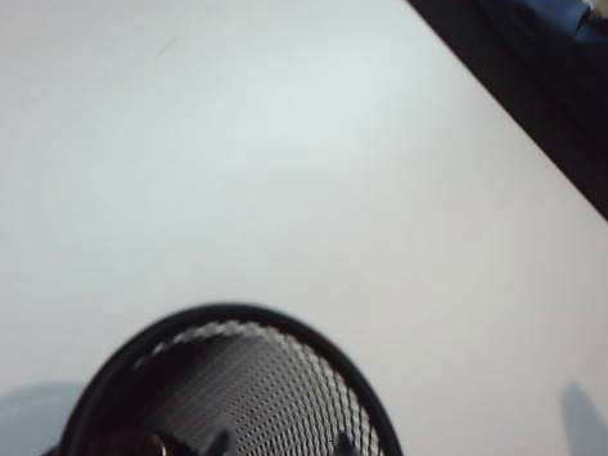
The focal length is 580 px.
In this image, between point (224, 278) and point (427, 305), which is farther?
point (427, 305)

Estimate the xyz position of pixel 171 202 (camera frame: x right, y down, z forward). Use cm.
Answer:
(-6.4, -1.2, 28.7)

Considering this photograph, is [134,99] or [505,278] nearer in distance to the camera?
[134,99]

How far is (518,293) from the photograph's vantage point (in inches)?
16.47

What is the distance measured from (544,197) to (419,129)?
0.152 m

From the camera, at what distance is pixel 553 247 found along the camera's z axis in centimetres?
48.5

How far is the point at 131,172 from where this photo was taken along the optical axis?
0.928 ft

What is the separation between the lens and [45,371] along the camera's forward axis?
218mm

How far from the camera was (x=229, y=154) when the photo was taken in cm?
32.6

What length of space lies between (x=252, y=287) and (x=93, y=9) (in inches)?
6.87

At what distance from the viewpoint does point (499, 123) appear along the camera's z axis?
552mm

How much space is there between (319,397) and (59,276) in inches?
4.93

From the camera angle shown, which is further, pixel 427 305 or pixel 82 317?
pixel 427 305

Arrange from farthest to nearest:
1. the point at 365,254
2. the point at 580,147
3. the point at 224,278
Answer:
the point at 580,147
the point at 365,254
the point at 224,278

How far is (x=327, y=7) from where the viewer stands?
472mm

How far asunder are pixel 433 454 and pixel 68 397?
7.07 inches

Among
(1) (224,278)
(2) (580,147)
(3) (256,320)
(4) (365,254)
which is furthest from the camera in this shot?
(2) (580,147)

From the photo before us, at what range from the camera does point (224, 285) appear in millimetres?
279

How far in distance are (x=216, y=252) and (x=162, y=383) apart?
11.7cm

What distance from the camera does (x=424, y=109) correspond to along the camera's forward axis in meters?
0.481

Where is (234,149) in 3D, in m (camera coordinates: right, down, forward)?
(-0.039, -0.044, 0.329)

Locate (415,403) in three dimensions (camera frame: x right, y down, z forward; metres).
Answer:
(0.060, 0.094, 0.309)

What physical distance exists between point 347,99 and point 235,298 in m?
0.202
